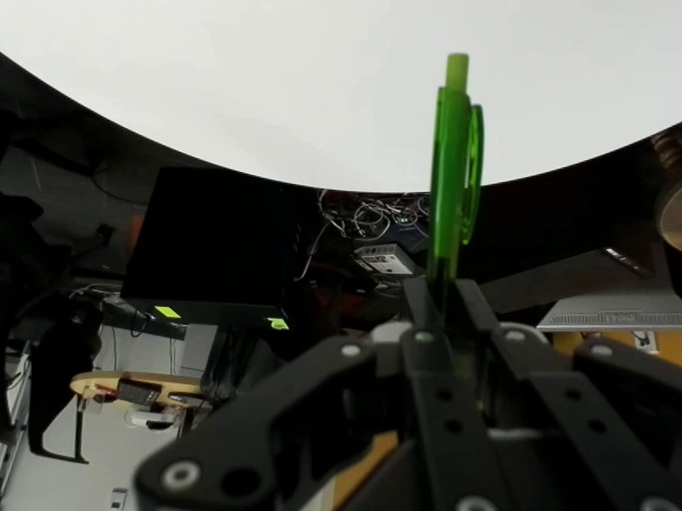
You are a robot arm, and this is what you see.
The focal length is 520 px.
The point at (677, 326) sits 154 centimeters from the camera.
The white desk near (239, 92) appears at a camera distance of 41 centimeters.
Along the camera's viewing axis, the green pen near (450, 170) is 15 centimeters out.
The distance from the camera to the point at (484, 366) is 13 centimeters.
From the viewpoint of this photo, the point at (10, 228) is 136 centimeters away.
